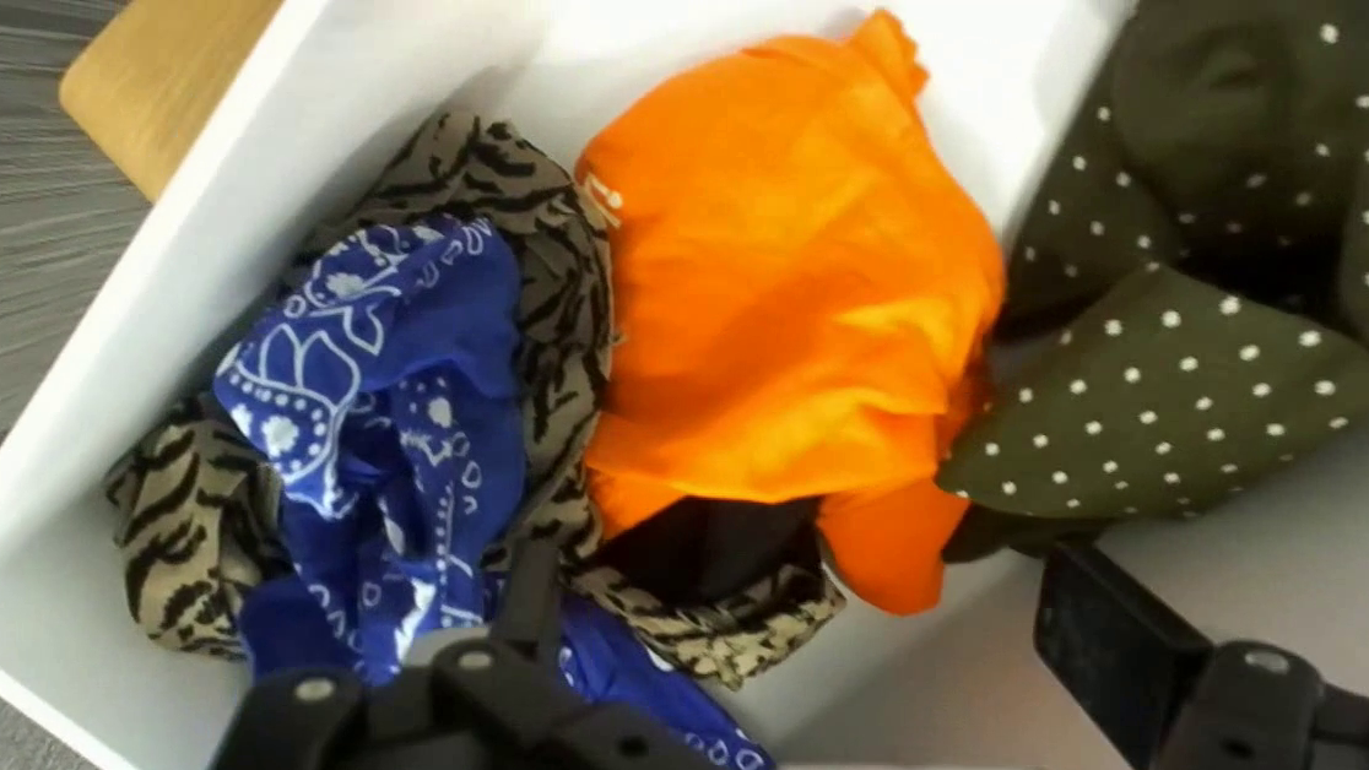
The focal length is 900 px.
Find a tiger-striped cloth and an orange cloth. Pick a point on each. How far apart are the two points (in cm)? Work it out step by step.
Tiger-striped cloth: pixel (562, 348), depth ≈ 27.0 cm
Orange cloth: pixel (789, 271), depth ≈ 26.6 cm
Difference across the image ≈ 7.1 cm
Depth difference = 27.0 − 26.6 = 0.4 cm
Distance = √(difference across the image² + depth difference²) = √(7.1² + 0.4²) = 7.1 cm
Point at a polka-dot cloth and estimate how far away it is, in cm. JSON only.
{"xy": [1169, 404], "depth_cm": 25.3}
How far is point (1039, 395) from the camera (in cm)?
26.3
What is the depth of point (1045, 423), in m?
0.267
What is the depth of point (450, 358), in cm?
24.7
